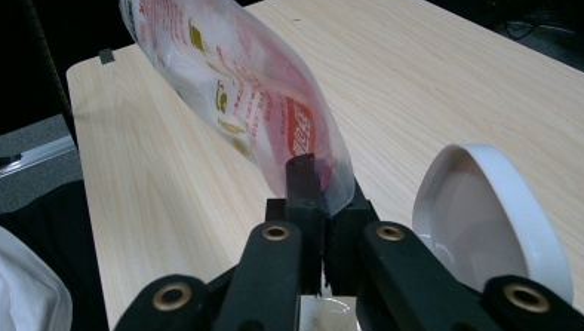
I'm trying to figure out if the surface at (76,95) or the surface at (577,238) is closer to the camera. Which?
the surface at (577,238)
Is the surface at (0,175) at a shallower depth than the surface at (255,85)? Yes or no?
no
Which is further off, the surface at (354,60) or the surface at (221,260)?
the surface at (354,60)
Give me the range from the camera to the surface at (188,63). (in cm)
16.8 cm
